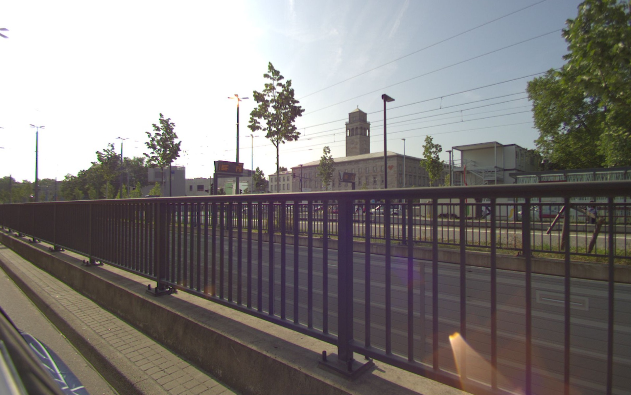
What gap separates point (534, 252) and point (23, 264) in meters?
10.9

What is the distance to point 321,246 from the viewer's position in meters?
9.35

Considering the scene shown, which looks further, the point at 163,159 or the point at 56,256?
the point at 163,159

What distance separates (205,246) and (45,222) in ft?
20.5

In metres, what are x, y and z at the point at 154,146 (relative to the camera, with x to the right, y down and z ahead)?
(-9.25, -2.88, 19.42)

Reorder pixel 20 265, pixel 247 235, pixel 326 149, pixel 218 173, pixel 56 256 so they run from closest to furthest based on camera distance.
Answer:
pixel 56 256 < pixel 20 265 < pixel 247 235 < pixel 218 173 < pixel 326 149

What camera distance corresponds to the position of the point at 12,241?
935 cm

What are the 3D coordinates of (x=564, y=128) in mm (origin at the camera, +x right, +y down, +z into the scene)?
(31689, -8279, 40957)

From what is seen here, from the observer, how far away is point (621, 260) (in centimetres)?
545

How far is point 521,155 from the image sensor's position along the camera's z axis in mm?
40438

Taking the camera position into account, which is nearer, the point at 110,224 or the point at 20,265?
the point at 110,224

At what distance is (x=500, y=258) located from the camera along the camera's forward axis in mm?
6331

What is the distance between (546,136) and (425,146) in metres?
32.1

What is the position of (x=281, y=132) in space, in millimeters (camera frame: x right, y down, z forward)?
(-1097, -2319, 12318)

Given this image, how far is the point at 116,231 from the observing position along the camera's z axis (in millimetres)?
4562

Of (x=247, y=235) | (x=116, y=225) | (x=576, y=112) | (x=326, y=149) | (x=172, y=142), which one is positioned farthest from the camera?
(x=576, y=112)

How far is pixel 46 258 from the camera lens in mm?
6457

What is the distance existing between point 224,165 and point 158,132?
509 cm

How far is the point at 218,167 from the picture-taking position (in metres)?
17.9

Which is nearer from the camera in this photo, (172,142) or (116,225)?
(116,225)

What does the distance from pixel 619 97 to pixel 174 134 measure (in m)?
19.3

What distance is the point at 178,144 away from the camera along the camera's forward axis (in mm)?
20052

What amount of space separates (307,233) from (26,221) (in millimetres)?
8340
